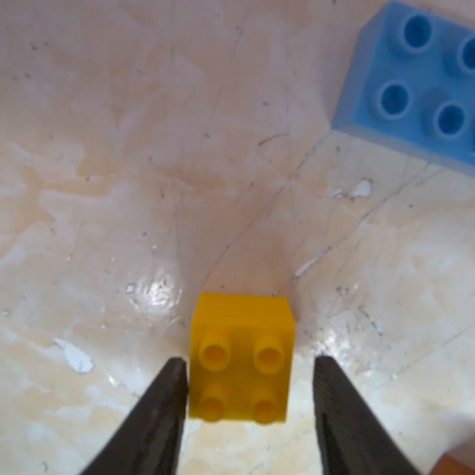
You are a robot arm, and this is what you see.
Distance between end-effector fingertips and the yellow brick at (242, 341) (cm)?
1.5 centimeters
